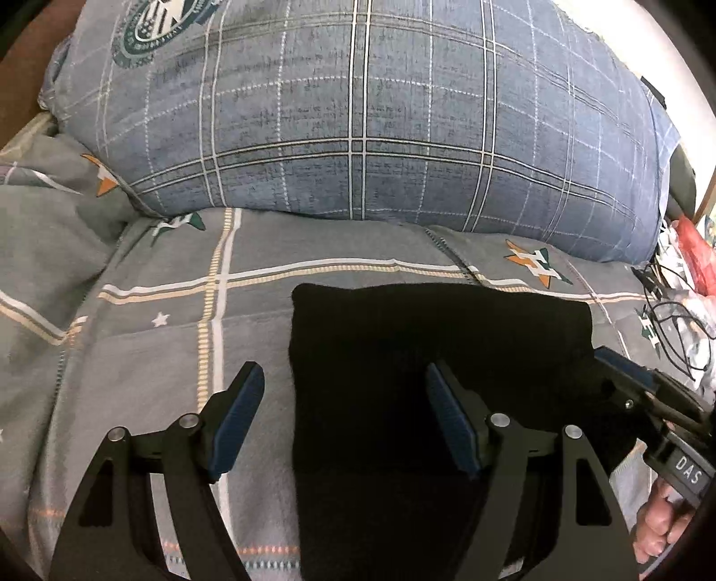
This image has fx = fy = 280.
**Camera-to-bed at <148, 358> range?**
6.2in

**The plaid pillow at <358, 134> — depth?**
9.8in

**What's the distance to the pants at <425, 349> from the camera position?**
4.7in

**Find the real distance, not the image one, between the pants at <425, 349> and the bed at <148, 358>.**
7.2in

**I'd like the distance from the camera to the surface at <388, 249>.**
10.4in

**Between the surface at <135, 410> and the surface at <313, 93>, what's closest to the camera?**
The surface at <135, 410>

**Given 7in, is the surface at <470, 163> nearer the camera than that? Reply YES or NO.**
NO

**How far into the scene is the surface at <433, 235>, counting from the camera?**
11.5in

